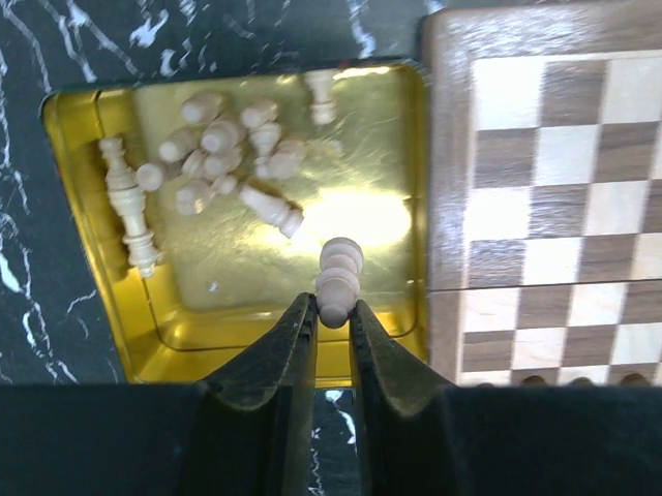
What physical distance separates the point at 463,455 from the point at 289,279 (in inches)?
9.82

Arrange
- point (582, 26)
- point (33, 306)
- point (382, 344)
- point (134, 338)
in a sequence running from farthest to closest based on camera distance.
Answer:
point (33, 306) > point (134, 338) > point (582, 26) > point (382, 344)

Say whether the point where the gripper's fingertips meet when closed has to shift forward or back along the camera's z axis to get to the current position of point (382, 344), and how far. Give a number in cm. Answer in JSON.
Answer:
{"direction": "back", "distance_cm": 5.2}

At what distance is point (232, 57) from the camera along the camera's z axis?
23.4 cm

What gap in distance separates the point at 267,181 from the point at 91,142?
0.306 ft

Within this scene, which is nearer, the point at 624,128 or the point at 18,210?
the point at 624,128

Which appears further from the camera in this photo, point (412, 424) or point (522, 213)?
point (522, 213)

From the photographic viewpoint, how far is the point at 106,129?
247 mm

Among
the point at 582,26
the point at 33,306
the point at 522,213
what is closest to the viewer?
the point at 582,26

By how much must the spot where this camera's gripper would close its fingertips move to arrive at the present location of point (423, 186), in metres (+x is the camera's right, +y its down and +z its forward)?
(0.048, -0.051, 0.086)

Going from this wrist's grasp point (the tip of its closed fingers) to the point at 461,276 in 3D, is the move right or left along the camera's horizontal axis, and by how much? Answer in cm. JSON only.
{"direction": "right", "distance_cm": 7.3}

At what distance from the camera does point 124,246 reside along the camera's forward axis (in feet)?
0.851

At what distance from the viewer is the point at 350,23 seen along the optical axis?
22.6 centimetres

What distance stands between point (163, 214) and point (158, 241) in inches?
0.71

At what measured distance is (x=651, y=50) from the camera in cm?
20.5

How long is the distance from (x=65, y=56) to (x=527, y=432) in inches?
11.01

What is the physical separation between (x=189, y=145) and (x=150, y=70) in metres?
0.046

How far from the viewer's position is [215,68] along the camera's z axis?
0.236 meters

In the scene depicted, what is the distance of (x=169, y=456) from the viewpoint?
0.030 meters

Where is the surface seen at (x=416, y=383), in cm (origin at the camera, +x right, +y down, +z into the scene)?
(1.5, 2.3, 7.6)

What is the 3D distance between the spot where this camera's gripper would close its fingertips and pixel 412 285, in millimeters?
136

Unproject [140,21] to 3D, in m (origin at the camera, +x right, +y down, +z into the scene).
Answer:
(-0.097, -0.115, 0.228)

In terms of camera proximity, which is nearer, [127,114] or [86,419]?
[86,419]

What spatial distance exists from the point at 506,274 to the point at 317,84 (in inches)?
5.69

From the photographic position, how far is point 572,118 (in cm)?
21.7

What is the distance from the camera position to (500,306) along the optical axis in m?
0.257

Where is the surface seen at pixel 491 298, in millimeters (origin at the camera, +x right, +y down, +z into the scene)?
(93, 29, 255)
